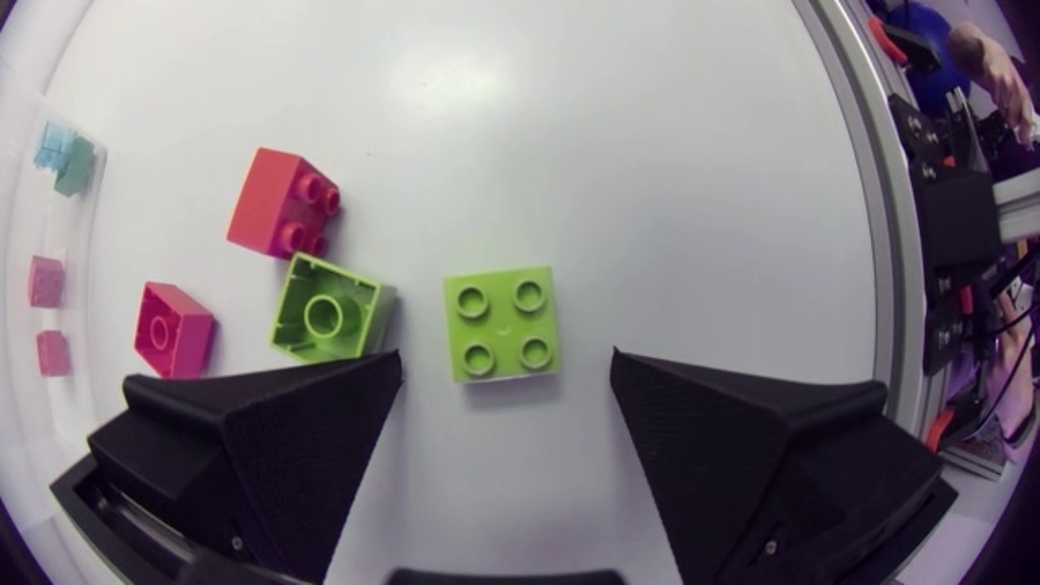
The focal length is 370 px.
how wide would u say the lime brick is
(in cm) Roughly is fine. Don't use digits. Three centimetres
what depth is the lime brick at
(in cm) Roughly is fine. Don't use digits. Ten centimetres
